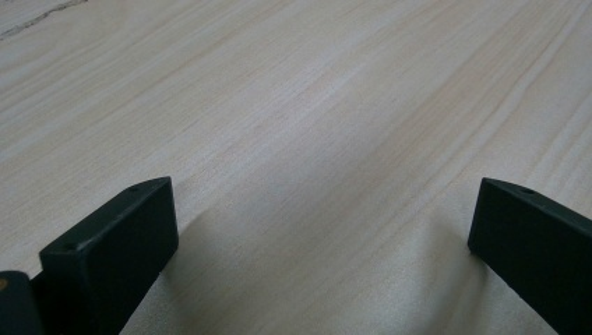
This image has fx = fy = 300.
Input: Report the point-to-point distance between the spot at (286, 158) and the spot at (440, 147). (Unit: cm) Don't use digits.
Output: Six centimetres.
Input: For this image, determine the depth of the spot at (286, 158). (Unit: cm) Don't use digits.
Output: Eleven centimetres.
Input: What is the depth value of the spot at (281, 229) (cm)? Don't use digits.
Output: Ten centimetres.
